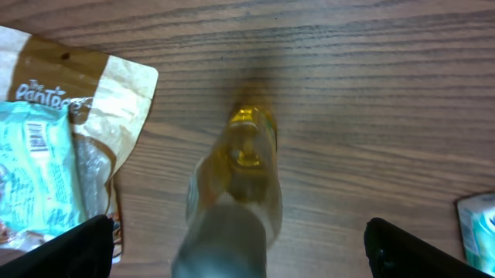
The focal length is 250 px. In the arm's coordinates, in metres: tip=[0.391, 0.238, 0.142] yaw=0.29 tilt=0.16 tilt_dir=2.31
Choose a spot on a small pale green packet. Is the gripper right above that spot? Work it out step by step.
Small pale green packet: at (42, 208)
Where the gripper would land: (257, 132)
Error right in the picture ≈ -0.189 m
Error up in the picture ≈ -0.065 m
Picture right, in the arm's axes = (cos(yaw), sin(yaw)) = (cos(0.29), sin(0.29)) = (0.958, 0.286)
Picture up, in the arm's axes = (-sin(yaw), cos(yaw)) = (-0.286, 0.958)
Move = error right × picture right + error up × picture up = -0.189 × (0.958, 0.286) + (-0.065) × (-0.286, 0.958) = (-0.162, -0.116) m
Goal = tip + move = (0.391, 0.238) + (-0.162, -0.116) = (0.229, 0.122) m
Distance to move = √((-0.162)² + (-0.116)²) = 0.199 m
Lined up (within 0.02 m)? 0.199 ≥ 0.02, so no
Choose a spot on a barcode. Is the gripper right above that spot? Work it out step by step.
Barcode: at (36, 127)
Where the gripper would land: (257, 132)
Error right in the picture ≈ -0.172 m
Error up in the picture ≈ 0.013 m
Picture right, in the arm's axes = (cos(yaw), sin(yaw)) = (cos(0.29), sin(0.29)) = (0.958, 0.286)
Picture up, in the arm's axes = (-sin(yaw), cos(yaw)) = (-0.286, 0.958)
Move = error right × picture right + error up × picture up = -0.172 × (0.958, 0.286) + 0.013 × (-0.286, 0.958) = (-0.168, -0.037) m
Goal = tip + move = (0.391, 0.238) + (-0.168, -0.037) = (0.223, 0.201) m
Distance to move = √((-0.168)² + (-0.037)²) = 0.172 m
Lined up (within 0.02 m)? 0.172 ≥ 0.02, so no
